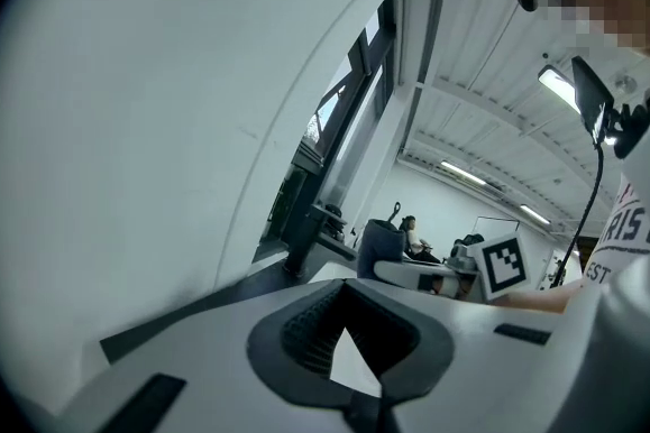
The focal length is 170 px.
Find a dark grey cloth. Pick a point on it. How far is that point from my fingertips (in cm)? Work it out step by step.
Where the fingertips would meet: at (354, 275), depth ≈ 11.0 cm
Dark grey cloth: at (383, 243), depth ≈ 21.0 cm
Forward = object depth - fingertip depth = 21.0 - 11.0 = 10.0 cm
Right of the fingertips ≈ 4.4 cm
Down from the fingertips ≈ 0.6 cm
Straight-line distance = sqrt(forward^2 + right^2 + down^2) = sqrt(10.0^2 + 4.4^2 + 0.6^2) = 10.9 cm
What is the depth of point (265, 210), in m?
0.338
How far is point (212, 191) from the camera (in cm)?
20.4
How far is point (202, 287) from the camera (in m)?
0.227
